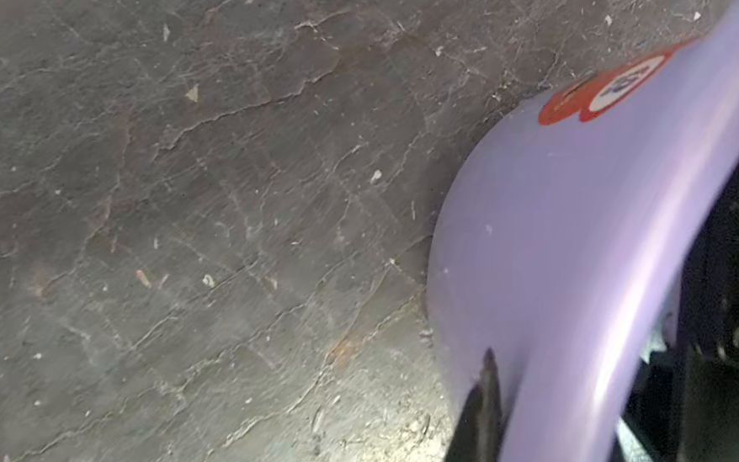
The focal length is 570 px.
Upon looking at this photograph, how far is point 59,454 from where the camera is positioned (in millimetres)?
252

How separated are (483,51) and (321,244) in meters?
0.105

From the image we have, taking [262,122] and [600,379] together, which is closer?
[600,379]

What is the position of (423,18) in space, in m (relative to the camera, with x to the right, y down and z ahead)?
(0.023, -0.089, 0.247)

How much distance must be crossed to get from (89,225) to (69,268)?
15 millimetres

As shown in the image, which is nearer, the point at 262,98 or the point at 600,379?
the point at 600,379

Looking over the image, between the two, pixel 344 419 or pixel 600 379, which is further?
pixel 344 419

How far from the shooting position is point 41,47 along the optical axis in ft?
0.789

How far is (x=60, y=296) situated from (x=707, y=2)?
31.0 cm

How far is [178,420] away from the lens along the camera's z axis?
0.254 m

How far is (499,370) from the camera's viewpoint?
0.286 ft

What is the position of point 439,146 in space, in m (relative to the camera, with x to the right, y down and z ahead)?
(0.031, -0.035, 0.252)

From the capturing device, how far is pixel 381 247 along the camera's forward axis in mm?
253

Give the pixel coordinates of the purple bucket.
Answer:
(547, 213)

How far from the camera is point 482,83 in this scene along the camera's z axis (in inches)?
9.87

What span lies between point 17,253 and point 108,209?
0.030 m

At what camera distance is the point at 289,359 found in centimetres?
25.5

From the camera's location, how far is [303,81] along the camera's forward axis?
0.246 metres
